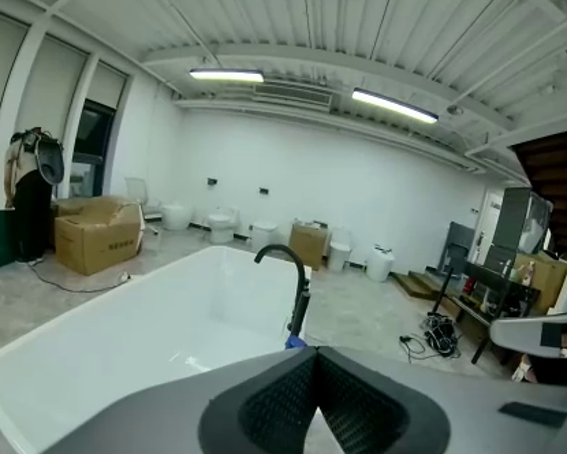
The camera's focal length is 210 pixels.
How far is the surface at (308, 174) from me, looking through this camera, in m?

Somewhere near 3.798 m.

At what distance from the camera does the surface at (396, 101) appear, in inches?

The surface at (396, 101) sits about 84.4 in away.

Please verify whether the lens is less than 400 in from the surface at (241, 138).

yes

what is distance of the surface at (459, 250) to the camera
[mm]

About 3167 mm from the camera.

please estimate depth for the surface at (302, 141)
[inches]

Depth: 148.8 in.

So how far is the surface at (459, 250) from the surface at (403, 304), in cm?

That's roughly 213.4 cm.

